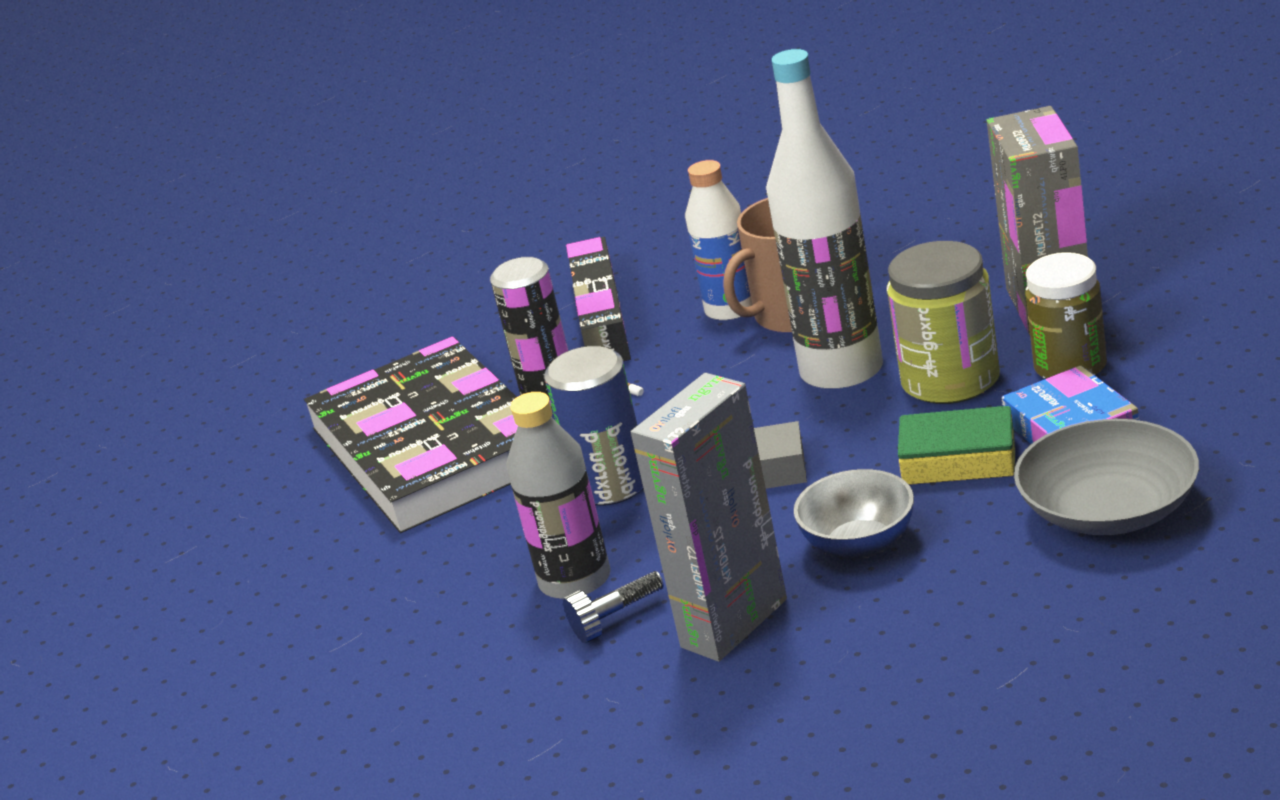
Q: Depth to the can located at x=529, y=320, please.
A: approx. 1.86 metres
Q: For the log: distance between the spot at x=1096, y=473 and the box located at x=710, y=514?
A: approx. 0.35 metres
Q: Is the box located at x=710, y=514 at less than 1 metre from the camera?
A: no
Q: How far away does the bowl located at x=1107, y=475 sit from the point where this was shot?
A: approx. 1.65 metres
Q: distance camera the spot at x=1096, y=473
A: approx. 1.65 metres
